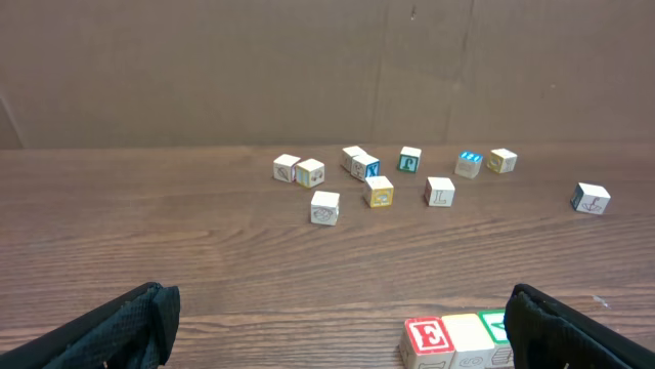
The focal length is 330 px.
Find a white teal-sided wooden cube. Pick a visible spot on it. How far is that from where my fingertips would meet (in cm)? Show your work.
Where the fingertips would meet: pixel (325, 303), depth ≈ 9.5 cm
White teal-sided wooden cube: pixel (590, 200), depth ≈ 43.9 cm
Ahead = object depth − fingertip depth = 43.9 − 9.5 = 34.4 cm
Right of the fingertips ≈ 35.0 cm
Down from the fingertips ≈ -1.4 cm
Distance = √(ahead² + right² + down²) = √(34.4² + 35.0² + (-1.4)²) = 49.1 cm
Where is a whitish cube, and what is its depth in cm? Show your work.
Pixel: (285, 162)
Edges: (282, 179), (288, 154)
Apparent size = √((288 − 282)² + (179 − 154)²) = 26 px
True size ≈ 3.8 cm
Depth = focal length × true size ÷ apparent size = 330 × 3.8 ÷ 26 = 48.2 cm
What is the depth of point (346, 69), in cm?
56.7
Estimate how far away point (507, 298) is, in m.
0.315
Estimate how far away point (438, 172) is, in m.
0.539
